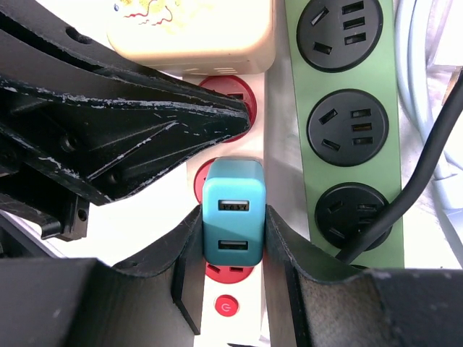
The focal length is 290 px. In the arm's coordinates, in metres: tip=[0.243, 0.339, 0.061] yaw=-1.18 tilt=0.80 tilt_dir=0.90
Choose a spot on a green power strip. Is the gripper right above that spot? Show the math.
Green power strip: at (347, 108)
Where the gripper would land: (267, 192)
Error right in the image ≈ 0.050 m
Error up in the image ≈ 0.053 m
Image right, in the arm's axes = (cos(yaw), sin(yaw)) = (cos(-1.18), sin(-1.18)) = (0.381, -0.925)
Image up, in the arm's axes = (-sin(yaw), cos(yaw)) = (0.925, 0.381)
Move = error right × image right + error up × image up = 0.050 × (0.381, -0.925) + 0.053 × (0.925, 0.381) = (0.068, -0.026) m
Target = tip + move = (0.243, 0.339) + (0.068, -0.026) = (0.311, 0.313) m
Distance to move = √(0.068² + (-0.026)²) = 0.073 m
Lined up (within 0.02 m)? 0.073 ≥ 0.02, so no
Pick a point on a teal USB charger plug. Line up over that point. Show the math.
Teal USB charger plug: at (233, 213)
Where the gripper would land: (267, 192)
Error right in the image ≈ 0.013 m (measured parallel to the ground, though from here the point appears left of the landing spot)
Error up in the image ≈ 0.009 m (measured parallel to the ground, though from here the point appears below the landing spot)
Image right, in the arm's axes = (cos(yaw), sin(yaw)) = (cos(-1.18), sin(-1.18)) = (0.381, -0.925)
Image up, in the arm's axes = (-sin(yaw), cos(yaw)) = (0.925, 0.381)
Move = error right × image right + error up × image up = 0.013 × (0.381, -0.925) + 0.009 × (0.925, 0.381) = (0.013, -0.009) m
Target = tip + move = (0.243, 0.339) + (0.013, -0.009) = (0.256, 0.330) m
Distance to move = √(0.013² + (-0.009)²) = 0.016 m
Lined up before the move (within 0.02 m)? 0.016 < 0.02, so yes
